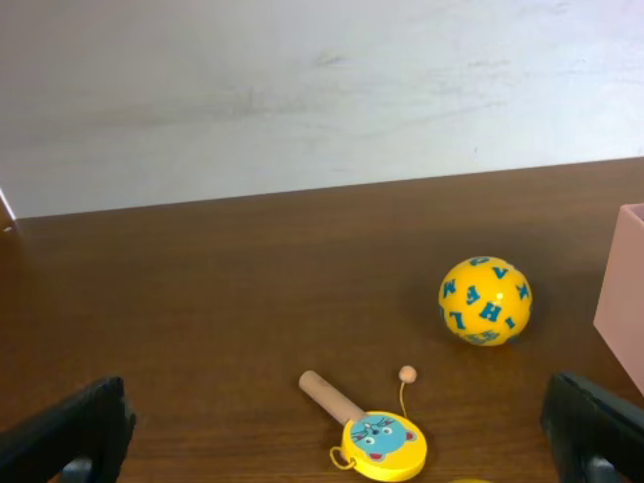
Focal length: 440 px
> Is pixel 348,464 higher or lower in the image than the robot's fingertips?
In the image, pixel 348,464 appears lower than the robot's fingertips.
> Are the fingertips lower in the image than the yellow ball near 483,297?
Yes.
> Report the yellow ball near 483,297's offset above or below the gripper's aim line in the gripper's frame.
The gripper should go 101 millimetres down.
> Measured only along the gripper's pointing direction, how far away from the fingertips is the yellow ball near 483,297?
About 194 millimetres along the axis.
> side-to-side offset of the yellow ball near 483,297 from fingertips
Estimate: 102 millimetres to the right.
